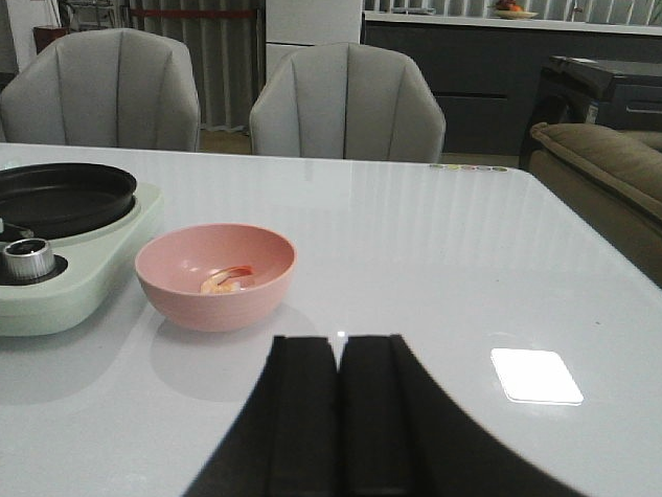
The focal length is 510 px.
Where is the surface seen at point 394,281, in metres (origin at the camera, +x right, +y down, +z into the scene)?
(0.065, 0.034, 0.528)

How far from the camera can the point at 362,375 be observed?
0.327 ft

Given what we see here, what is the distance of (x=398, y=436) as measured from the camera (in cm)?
8.2

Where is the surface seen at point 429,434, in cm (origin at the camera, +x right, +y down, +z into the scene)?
(1.4, 2.7, 7.6)

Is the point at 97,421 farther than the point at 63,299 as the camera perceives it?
No

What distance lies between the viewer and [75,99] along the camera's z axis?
1301 millimetres

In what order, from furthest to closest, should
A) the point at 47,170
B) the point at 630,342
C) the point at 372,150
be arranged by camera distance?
1. the point at 372,150
2. the point at 47,170
3. the point at 630,342

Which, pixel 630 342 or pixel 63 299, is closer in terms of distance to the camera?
pixel 63 299

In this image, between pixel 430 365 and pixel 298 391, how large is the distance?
0.334 metres

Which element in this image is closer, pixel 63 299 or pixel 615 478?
pixel 615 478

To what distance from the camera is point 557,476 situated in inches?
12.60

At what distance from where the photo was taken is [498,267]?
0.570 metres

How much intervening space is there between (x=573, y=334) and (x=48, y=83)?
4.281 ft

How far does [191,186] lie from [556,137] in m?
1.198

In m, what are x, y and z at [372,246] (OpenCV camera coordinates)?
(0.049, -0.002, 0.603)

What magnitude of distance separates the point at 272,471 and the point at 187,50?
4.587ft

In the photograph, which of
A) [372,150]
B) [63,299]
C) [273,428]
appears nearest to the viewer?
[273,428]

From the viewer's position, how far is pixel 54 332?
0.389m

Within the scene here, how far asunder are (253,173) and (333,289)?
0.377 meters

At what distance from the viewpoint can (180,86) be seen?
1.236m

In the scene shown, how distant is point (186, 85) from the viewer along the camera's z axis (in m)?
1.239

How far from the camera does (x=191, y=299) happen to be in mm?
376

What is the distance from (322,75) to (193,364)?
41.13 inches
